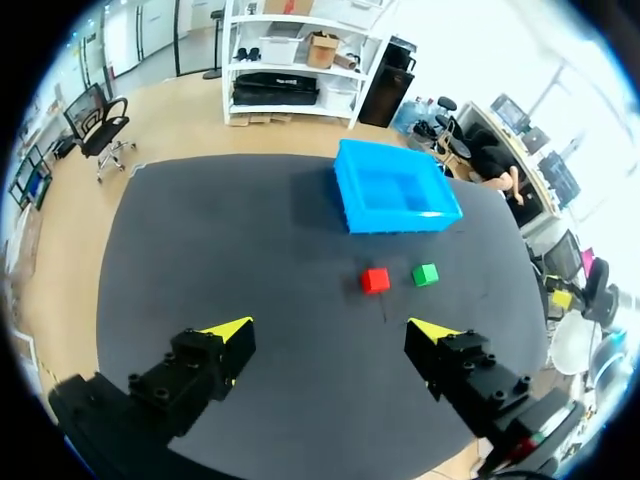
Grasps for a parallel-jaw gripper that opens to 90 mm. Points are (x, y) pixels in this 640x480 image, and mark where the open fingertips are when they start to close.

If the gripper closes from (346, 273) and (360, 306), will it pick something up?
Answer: No

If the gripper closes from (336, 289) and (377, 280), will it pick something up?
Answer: No

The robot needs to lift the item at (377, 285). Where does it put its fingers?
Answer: [[350, 283], [392, 277]]

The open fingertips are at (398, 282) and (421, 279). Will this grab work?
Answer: No

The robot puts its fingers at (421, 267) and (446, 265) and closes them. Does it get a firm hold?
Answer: No

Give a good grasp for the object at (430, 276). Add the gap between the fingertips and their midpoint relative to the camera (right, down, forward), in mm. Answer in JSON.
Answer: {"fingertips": [[420, 262], [428, 291]], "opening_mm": 54, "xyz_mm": [166, 56, 339]}

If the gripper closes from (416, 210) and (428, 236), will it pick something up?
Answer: Yes

